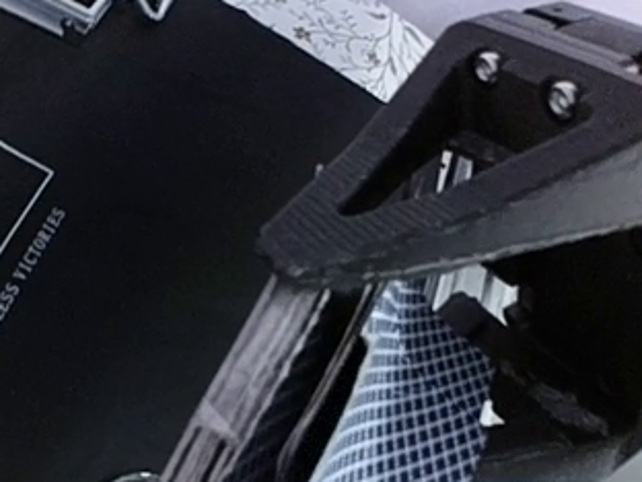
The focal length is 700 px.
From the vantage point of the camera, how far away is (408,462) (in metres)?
0.12

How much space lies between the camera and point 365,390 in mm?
120

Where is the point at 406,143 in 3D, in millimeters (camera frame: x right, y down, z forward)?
(17, -19, 134)

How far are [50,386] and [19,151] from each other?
0.15m

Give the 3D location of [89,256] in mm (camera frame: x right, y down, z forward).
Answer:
(-130, 8, 379)

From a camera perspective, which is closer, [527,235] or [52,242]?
[527,235]

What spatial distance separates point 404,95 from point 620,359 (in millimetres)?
79

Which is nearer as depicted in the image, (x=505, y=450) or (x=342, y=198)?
(x=342, y=198)

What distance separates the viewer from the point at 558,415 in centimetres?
15.9

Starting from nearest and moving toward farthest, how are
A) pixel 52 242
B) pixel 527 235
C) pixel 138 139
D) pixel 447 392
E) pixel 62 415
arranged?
pixel 527 235 → pixel 447 392 → pixel 62 415 → pixel 52 242 → pixel 138 139

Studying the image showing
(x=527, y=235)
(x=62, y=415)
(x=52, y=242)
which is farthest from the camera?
(x=52, y=242)

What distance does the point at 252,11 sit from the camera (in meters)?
0.58

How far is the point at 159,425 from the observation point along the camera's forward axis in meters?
0.35

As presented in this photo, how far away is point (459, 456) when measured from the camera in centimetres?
13.4

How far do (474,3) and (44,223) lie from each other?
563 mm

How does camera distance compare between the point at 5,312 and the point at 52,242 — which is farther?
the point at 52,242

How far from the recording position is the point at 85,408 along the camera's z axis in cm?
33.1

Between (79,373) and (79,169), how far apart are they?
0.13m

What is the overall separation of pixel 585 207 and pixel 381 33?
23.53 inches

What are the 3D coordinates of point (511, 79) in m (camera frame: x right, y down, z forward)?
(0.038, -0.032, 0.133)

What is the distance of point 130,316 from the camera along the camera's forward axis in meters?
0.37

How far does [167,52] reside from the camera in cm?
49.9

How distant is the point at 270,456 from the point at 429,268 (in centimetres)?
4.0
